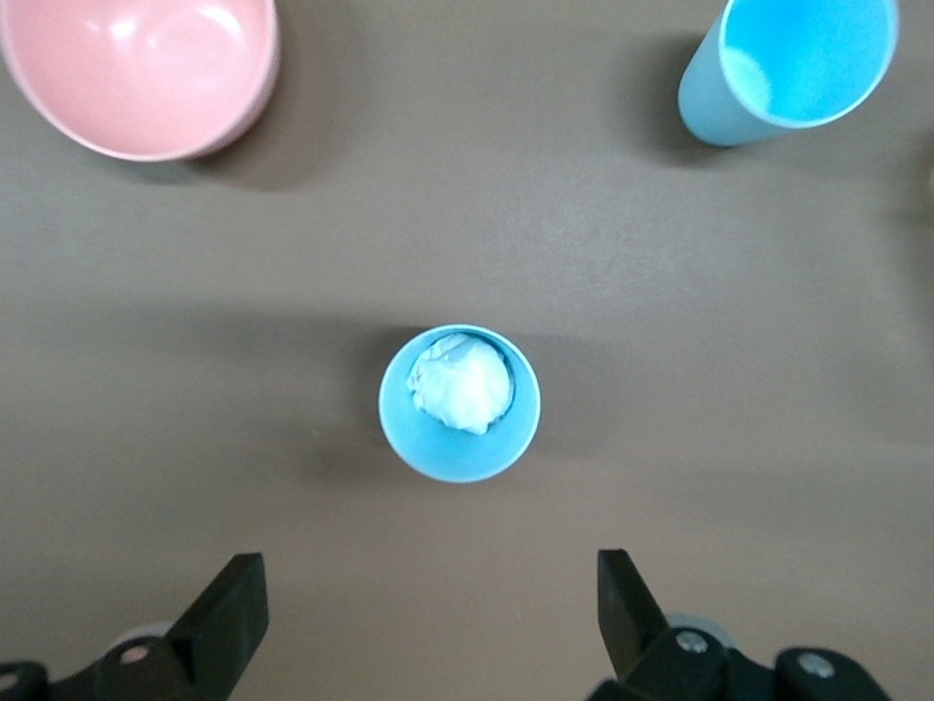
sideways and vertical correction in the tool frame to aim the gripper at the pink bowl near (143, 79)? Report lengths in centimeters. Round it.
17 cm left, then 19 cm up
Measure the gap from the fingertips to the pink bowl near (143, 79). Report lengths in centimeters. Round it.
31 cm
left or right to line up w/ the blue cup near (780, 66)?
Right
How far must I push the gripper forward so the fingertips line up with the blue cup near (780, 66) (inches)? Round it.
7 in
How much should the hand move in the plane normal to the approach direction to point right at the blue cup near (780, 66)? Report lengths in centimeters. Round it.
18 cm right, then 20 cm up
